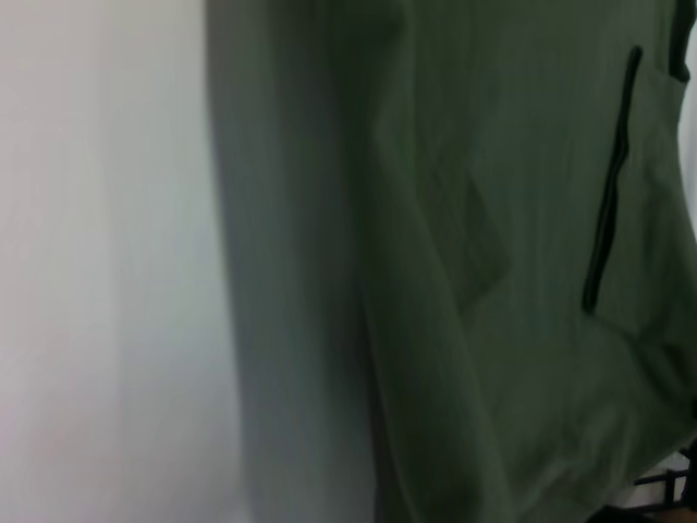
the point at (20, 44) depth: 16 cm
